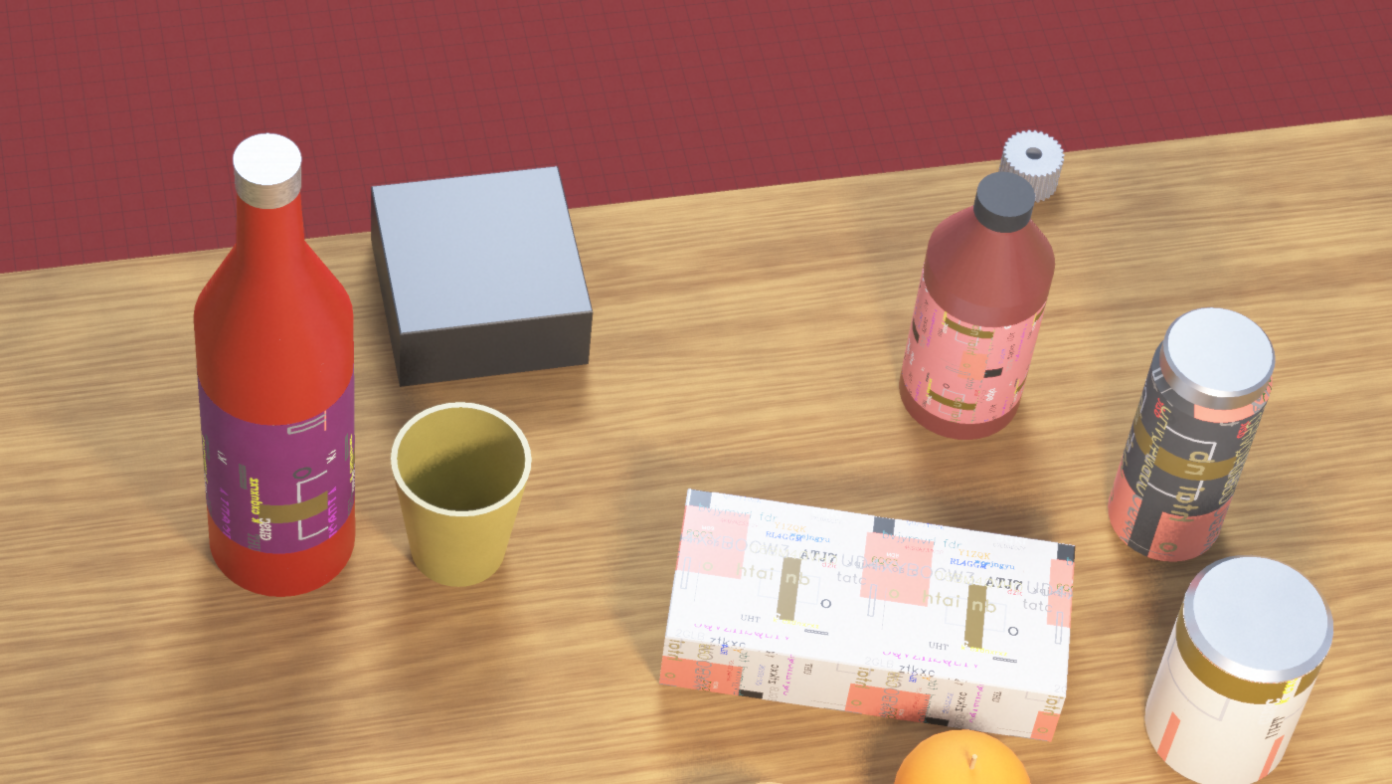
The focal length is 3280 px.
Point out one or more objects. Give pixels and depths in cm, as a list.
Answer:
- jar (1191, 434): 165.5 cm
- bottle (977, 313): 170.1 cm

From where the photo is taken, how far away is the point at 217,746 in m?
1.638

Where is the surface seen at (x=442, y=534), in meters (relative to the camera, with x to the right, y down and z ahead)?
(-0.128, 0.072, 1.656)

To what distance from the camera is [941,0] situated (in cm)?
315.5

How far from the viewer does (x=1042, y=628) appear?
1664mm

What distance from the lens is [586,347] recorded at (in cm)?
178.6

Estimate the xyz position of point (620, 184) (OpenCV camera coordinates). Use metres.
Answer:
(-0.068, -0.189, 2.984)

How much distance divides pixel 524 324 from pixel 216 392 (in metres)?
0.236

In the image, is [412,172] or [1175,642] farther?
[412,172]

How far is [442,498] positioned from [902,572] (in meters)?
0.245

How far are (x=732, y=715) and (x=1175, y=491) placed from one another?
0.257 meters

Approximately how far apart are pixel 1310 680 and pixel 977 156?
148.1cm

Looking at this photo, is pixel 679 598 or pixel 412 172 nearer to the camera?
pixel 679 598

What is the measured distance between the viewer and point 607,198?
9.755 ft

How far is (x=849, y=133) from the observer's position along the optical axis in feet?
9.984

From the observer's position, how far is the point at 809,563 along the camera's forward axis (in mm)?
1677

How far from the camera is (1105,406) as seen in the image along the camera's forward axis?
1.810 meters

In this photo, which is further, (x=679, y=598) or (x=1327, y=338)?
(x=1327, y=338)
